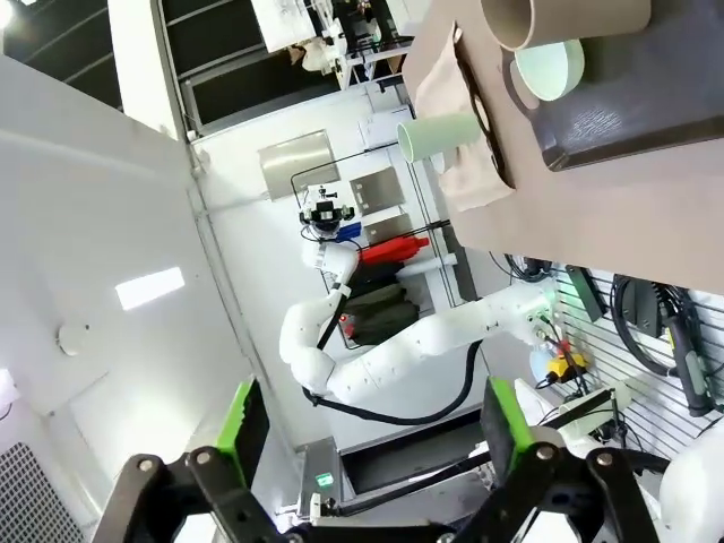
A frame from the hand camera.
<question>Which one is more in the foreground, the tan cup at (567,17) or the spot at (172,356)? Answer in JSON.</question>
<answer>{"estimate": "tan cup at (567,17)"}</answer>
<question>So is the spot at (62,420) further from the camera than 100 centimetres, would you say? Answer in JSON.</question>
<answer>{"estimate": true}</answer>
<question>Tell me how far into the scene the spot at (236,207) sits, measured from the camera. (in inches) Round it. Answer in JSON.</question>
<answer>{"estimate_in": 170}</answer>
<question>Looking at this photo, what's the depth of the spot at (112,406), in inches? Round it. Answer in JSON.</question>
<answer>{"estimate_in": 71}</answer>
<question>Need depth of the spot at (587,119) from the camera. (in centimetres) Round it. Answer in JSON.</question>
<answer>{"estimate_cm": 45}</answer>
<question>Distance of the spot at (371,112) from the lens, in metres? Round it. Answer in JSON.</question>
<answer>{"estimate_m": 4.26}</answer>
